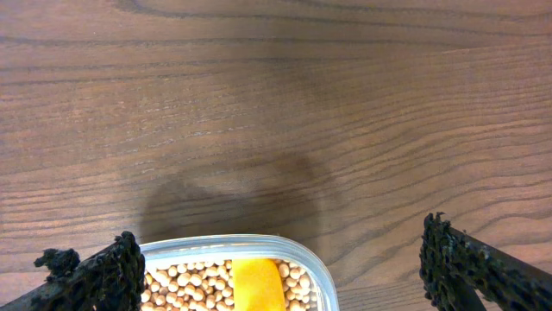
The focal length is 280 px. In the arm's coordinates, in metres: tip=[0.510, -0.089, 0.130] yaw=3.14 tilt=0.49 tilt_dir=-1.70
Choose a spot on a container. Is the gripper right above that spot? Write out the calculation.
Container: at (233, 246)
Going straight down, the gripper lands at: (262, 205)
Error right in the picture ≈ -0.019 m
Error up in the picture ≈ -0.014 m
Picture right, in the arm's axes = (cos(yaw), sin(yaw)) = (cos(3.14), sin(3.14)) = (-1.000, 0.002)
Picture up, in the arm's axes = (-sin(yaw), cos(yaw)) = (-0.002, -1.000)
Move = error right * picture right + error up * picture up = -0.019 * (-1.000, 0.002) + (-0.014) * (-0.002, -1.000) = (0.019, 0.014) m
Goal = tip + move = (0.510, -0.089) + (0.019, 0.014) = (0.529, -0.075) m
Distance to move = sqrt(0.019^2 + 0.014^2) = 0.024 m
Lined up (within 0.02 m)? 0.024 >= 0.02, so no
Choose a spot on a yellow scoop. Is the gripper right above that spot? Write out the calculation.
Yellow scoop: at (257, 282)
Going straight down, the gripper lands at: (262, 205)
Error right in the picture ≈ -0.005 m
Error up in the picture ≈ -0.037 m
Picture right, in the arm's axes = (cos(yaw), sin(yaw)) = (cos(3.14), sin(3.14)) = (-1.000, 0.002)
Picture up, in the arm's axes = (-sin(yaw), cos(yaw)) = (-0.002, -1.000)
Move = error right * picture right + error up * picture up = -0.005 * (-1.000, 0.002) + (-0.037) * (-0.002, -1.000) = (0.005, 0.037) m
Goal = tip + move = (0.510, -0.089) + (0.005, 0.037) = (0.515, -0.052) m
Distance to move = sqrt(0.005^2 + 0.037^2) = 0.037 m
Lined up (within 0.02 m)? 0.037 >= 0.02, so no
